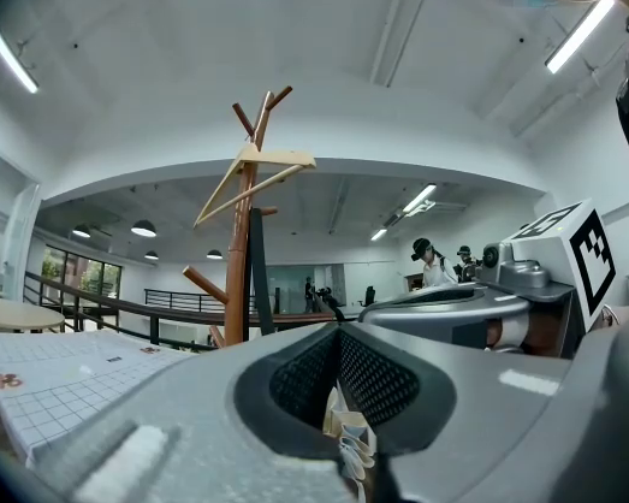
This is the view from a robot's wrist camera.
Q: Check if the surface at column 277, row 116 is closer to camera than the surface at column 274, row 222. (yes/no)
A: yes
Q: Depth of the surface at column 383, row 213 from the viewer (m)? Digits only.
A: 4.54
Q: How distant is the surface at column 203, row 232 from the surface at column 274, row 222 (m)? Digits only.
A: 2.59
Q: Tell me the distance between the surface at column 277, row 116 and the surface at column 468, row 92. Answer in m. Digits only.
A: 2.48
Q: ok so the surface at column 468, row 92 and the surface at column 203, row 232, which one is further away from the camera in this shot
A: surface at column 203, row 232
